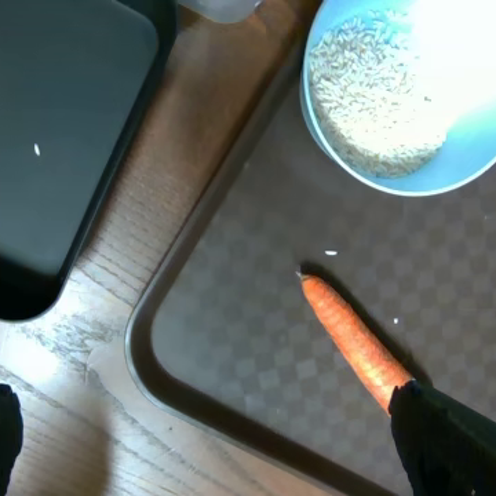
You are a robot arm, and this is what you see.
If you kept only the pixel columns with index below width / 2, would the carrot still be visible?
no
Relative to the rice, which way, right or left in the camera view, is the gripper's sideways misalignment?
left
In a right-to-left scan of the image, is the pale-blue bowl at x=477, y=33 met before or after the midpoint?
before
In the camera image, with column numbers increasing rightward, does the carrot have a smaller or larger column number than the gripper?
larger
